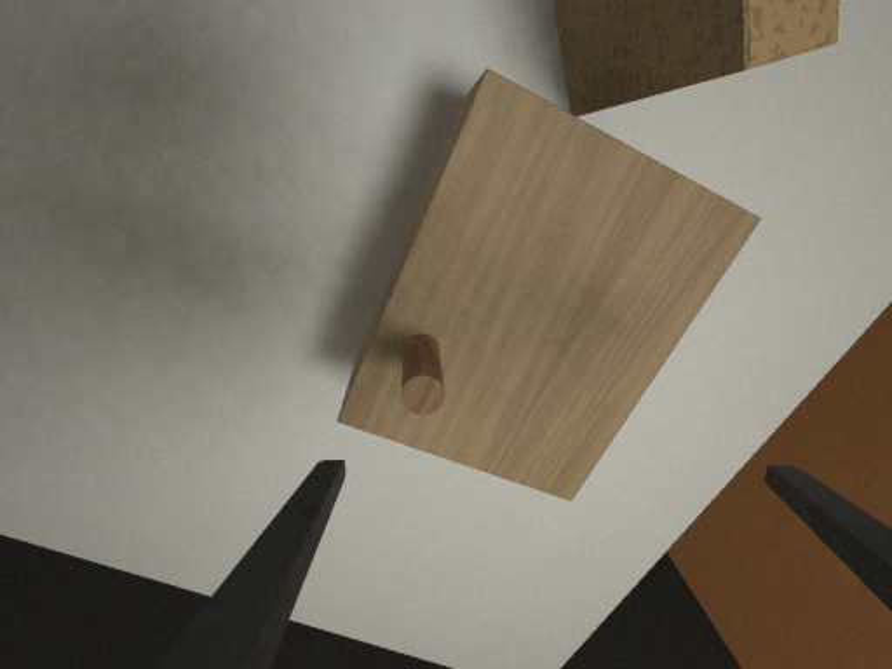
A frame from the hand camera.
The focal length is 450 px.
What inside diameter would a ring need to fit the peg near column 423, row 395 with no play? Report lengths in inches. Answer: ~0.5 in
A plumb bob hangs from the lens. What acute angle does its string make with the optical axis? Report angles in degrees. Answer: ~22°
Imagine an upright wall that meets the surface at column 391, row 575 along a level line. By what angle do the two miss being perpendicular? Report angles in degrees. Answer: ~0°
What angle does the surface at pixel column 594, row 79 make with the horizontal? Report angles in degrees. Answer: ~90°
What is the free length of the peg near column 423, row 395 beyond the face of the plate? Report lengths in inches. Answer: ~1.4 in
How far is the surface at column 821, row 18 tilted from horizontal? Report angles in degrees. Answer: ~0°
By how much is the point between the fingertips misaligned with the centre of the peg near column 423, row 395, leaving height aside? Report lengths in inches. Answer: ~1.2 in
